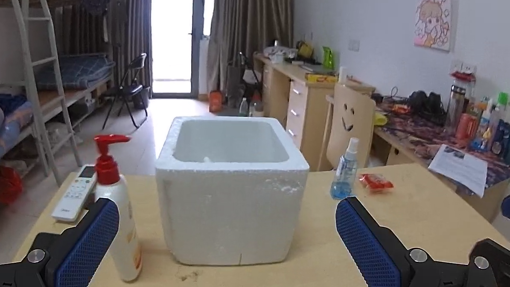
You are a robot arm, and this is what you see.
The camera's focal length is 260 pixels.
If the red cap seen at column 108, row 171 were put where the blue spray bottle seen at column 345, row 171 is and the blue spray bottle seen at column 345, row 171 where the red cap seen at column 108, row 171 is, would the blue spray bottle seen at column 345, row 171 be moving toward the camera?

yes

Which direction, left or right from the camera's perspective, does the blue spray bottle seen at column 345, row 171 travel if someone pushes it directly away from the white remote seen at column 75, row 193?

right

Interpolating halfway from the blue spray bottle seen at column 345, row 171 toward the red cap seen at column 108, row 171, is the new point to the right or left of where you started?

left

Suppose the picture is mirrored top-to-bottom. Is the small red soft packet seen at column 376, row 182 then to the right or left of the red cap seen at column 108, row 171?

right

